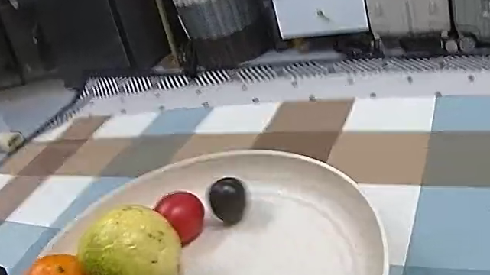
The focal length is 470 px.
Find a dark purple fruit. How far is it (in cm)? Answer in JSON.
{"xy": [227, 196], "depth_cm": 25.6}
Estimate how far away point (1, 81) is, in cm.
248.2
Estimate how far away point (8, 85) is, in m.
2.483
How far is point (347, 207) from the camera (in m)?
0.240
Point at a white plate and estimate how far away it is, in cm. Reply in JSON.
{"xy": [307, 248], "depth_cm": 24.0}
